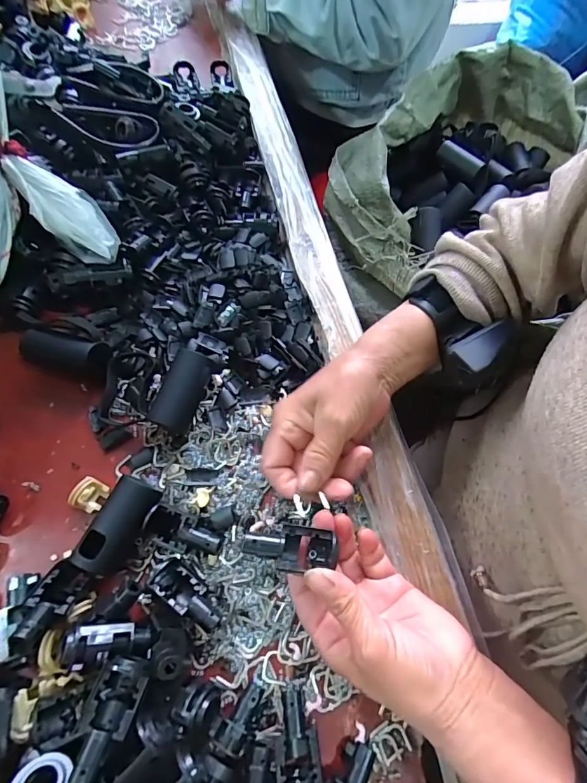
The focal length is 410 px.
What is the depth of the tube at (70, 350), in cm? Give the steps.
Edges: (19, 344), (108, 360)
Real size: about 7.4 cm
Size in the image = sqrt((108 - 19)^2 + (360 - 344)^2) = 90 px
Depth = focal length * real size / size in the image = 410 * 7.4 / 90 = 33.7 cm
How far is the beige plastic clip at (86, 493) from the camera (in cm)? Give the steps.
Edges: (98, 480), (79, 510)
Real size: about 2.6 cm
Size in the image = sqrt((98 - 79)^2 + (510 - 480)^2) = 36 px
Depth = focal length * real size / size in the image = 410 * 2.6 / 36 = 29.6 cm
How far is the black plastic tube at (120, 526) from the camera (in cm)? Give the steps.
Edges: (147, 482), (88, 573)
Real size: about 7.4 cm
Size in the image = sqrt((147 - 88)^2 + (573 - 482)^2) = 108 px
Depth = focal length * real size / size in the image = 410 * 7.4 / 108 = 28.1 cm
